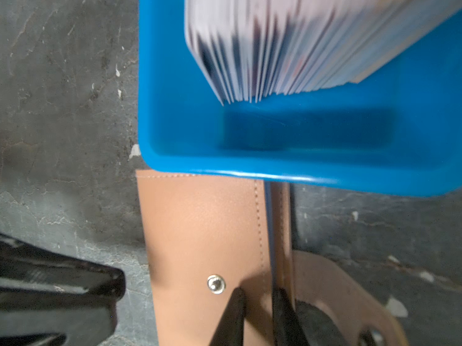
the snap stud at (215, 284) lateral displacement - left: 0.023 m
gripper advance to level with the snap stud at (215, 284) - 0.005 m
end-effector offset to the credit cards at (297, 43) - right: 0.008 m, then up: 0.093 m, then back: 0.003 m
